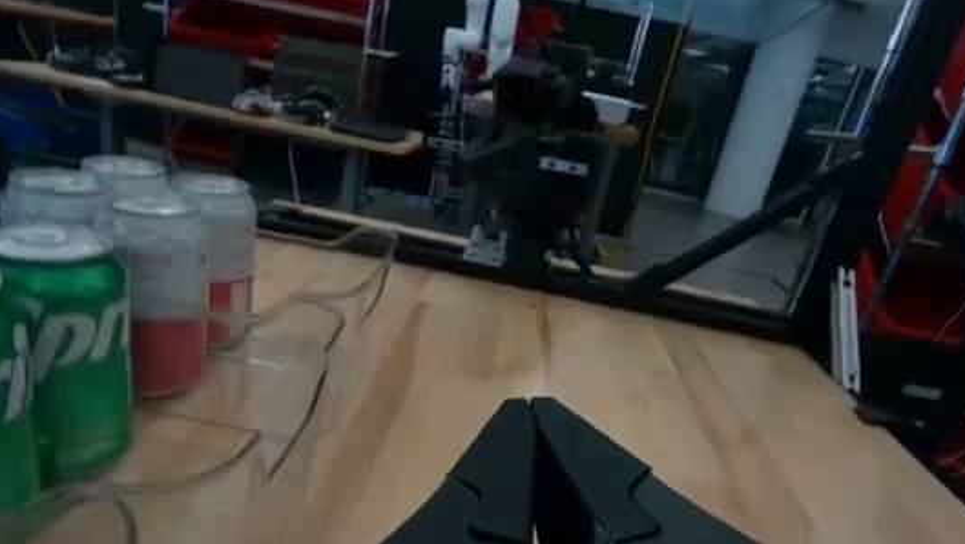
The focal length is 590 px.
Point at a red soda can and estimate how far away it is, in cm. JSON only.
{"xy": [157, 229], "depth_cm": 34.3}
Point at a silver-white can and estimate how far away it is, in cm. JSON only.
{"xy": [214, 192], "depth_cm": 42.2}
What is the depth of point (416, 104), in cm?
332.1
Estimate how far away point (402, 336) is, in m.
0.556
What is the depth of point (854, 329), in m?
0.679
